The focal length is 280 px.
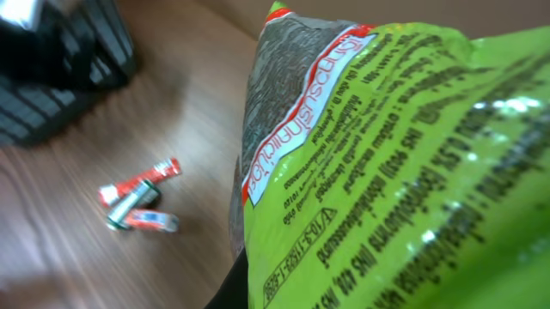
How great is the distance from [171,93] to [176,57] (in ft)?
0.374

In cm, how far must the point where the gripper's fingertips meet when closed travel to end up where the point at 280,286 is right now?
3.7

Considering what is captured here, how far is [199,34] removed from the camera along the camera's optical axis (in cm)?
72.6

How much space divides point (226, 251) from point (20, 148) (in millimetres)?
499

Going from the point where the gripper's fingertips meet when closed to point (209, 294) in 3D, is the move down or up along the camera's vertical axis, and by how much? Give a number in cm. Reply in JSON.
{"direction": "down", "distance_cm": 20.3}

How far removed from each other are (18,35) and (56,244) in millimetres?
383

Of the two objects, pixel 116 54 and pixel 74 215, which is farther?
pixel 116 54

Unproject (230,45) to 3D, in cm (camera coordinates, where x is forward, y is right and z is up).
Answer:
(70.8, -10.6, 27.5)

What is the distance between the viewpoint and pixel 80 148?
0.586 m

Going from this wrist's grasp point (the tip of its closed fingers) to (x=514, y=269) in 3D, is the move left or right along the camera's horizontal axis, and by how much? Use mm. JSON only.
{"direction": "right", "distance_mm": 39}

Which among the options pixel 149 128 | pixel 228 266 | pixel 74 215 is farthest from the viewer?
pixel 149 128

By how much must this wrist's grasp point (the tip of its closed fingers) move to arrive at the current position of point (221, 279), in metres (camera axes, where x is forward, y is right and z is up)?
(0.382, -0.087, -0.181)

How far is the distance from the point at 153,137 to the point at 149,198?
143 millimetres

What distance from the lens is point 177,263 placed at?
0.487 meters

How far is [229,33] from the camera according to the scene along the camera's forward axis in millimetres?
727

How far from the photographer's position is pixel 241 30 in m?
0.732

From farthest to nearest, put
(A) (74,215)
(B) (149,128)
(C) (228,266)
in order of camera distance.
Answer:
(B) (149,128) → (A) (74,215) → (C) (228,266)

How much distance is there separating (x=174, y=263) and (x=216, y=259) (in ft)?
0.237

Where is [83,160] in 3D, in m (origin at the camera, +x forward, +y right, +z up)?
(0.574, -0.391, -0.013)

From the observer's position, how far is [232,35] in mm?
723

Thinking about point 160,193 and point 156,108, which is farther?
point 156,108

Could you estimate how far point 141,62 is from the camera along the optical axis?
0.687 meters

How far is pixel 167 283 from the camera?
473mm

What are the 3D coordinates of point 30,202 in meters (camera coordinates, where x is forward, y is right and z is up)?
(0.535, -0.469, -0.096)

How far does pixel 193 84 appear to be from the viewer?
0.656 m

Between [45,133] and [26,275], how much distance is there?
279 millimetres

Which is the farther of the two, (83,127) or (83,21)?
(83,127)
